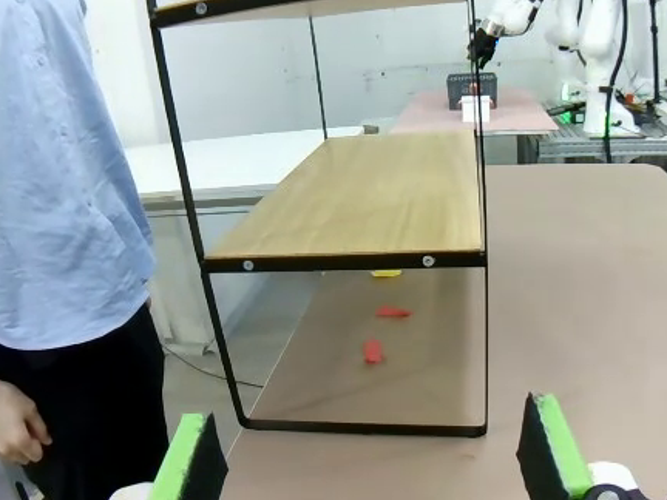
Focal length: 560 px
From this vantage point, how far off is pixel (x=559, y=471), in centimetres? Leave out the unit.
10.5
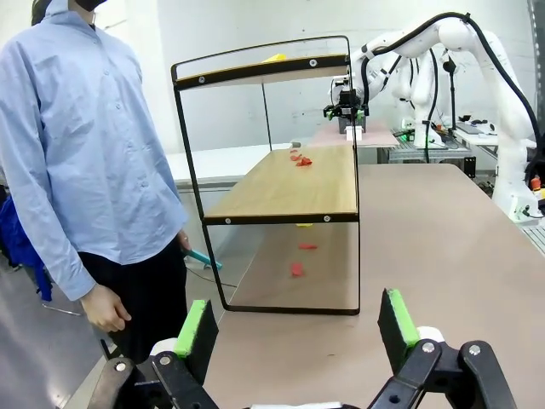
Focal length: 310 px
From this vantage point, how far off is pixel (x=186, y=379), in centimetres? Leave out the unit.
8.9
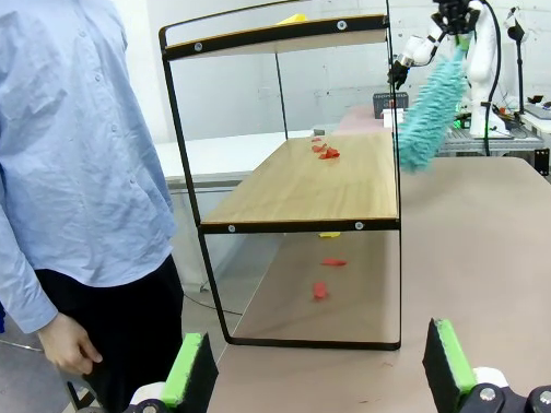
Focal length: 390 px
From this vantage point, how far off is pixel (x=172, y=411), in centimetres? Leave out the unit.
10.2
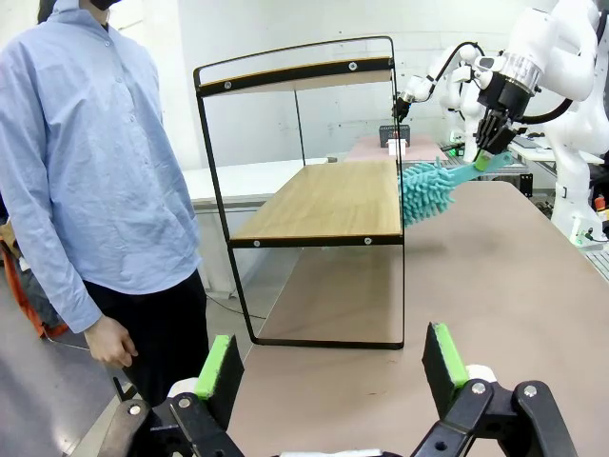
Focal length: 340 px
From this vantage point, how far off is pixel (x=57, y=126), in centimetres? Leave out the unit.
43.0
